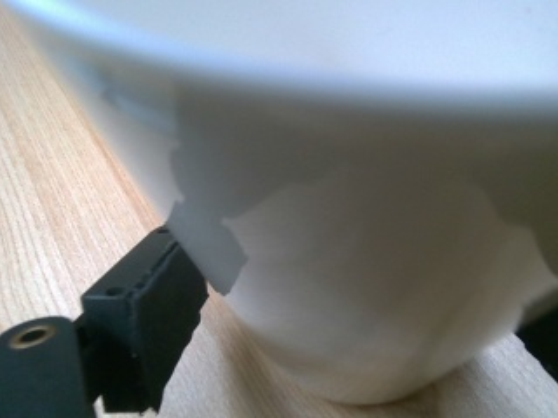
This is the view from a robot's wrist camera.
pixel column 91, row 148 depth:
166 mm
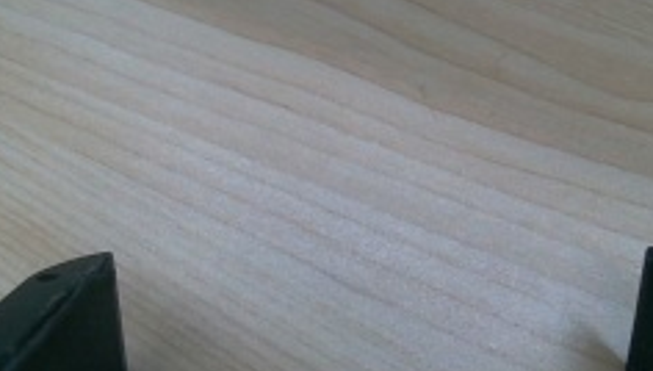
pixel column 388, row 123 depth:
131 mm
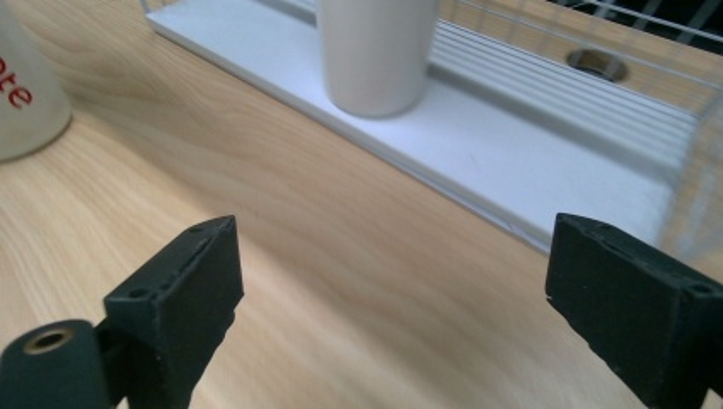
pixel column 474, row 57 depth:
291 mm
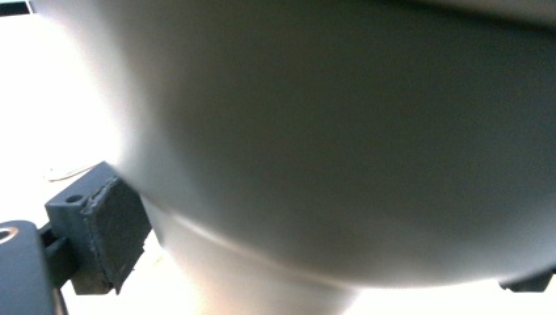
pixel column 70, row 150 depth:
179 mm
